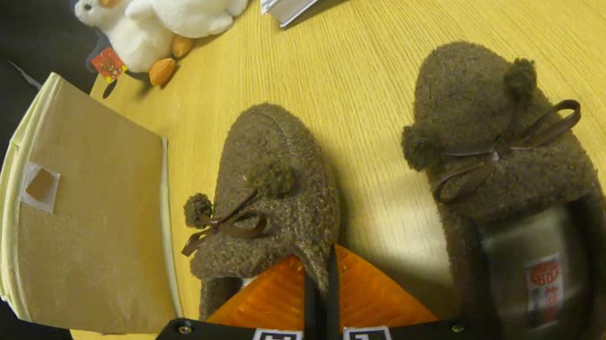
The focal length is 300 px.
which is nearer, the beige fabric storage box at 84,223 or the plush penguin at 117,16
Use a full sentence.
Between the plush penguin at 117,16 and the beige fabric storage box at 84,223, the nearer to the camera turns out to be the beige fabric storage box.
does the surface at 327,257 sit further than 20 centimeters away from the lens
Nope
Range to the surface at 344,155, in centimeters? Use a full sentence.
The depth of the surface at 344,155 is 23.5 centimeters.
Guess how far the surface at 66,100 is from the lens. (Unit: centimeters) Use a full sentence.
The estimated depth of the surface at 66,100 from the camera is 21.1 centimeters.
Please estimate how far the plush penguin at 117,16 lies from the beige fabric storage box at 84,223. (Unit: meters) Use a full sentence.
The plush penguin at 117,16 and the beige fabric storage box at 84,223 sit about 0.327 meters from each other.
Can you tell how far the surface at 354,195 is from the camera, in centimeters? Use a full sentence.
In camera coordinates, the surface at 354,195 has a depth of 22.2 centimeters.
